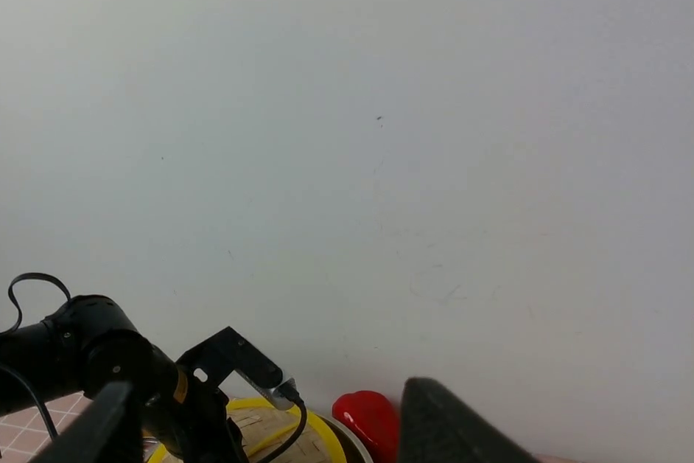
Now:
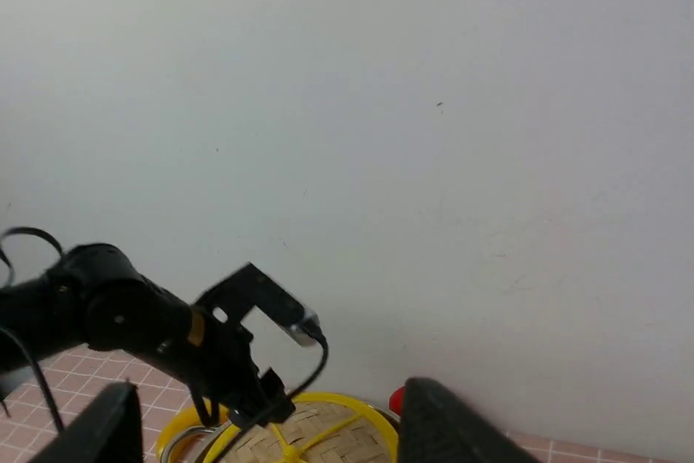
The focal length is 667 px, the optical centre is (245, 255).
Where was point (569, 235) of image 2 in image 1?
[502, 245]
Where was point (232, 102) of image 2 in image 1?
[176, 109]
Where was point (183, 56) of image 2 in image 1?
[126, 62]
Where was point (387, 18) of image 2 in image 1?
[328, 30]
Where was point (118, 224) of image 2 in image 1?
[60, 231]
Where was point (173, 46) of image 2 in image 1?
[116, 52]
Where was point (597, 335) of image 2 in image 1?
[529, 341]
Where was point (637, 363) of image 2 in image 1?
[566, 368]
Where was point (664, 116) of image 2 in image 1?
[589, 131]
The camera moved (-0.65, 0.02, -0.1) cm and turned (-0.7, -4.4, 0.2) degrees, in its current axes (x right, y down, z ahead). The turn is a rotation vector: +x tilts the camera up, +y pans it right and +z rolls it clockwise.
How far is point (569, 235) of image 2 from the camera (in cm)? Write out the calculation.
In image 1: (502, 245)
Lens distortion: small
Corrected for the turn = (502, 245) rotated by (0.7, 4.4, -0.2) degrees = (563, 235)
Disparity in x = 563 − 569 = -6 px, too small to triangulate
Estimated depth ≈ 63.7 cm
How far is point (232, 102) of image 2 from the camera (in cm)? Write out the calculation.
In image 1: (176, 109)
Lens distortion: small
Corrected for the turn = (176, 109) rotated by (0.7, 4.4, -0.2) degrees = (227, 101)
Disparity in x = 227 − 232 = -5 px, too small to triangulate
Estimated depth ≈ 74.5 cm
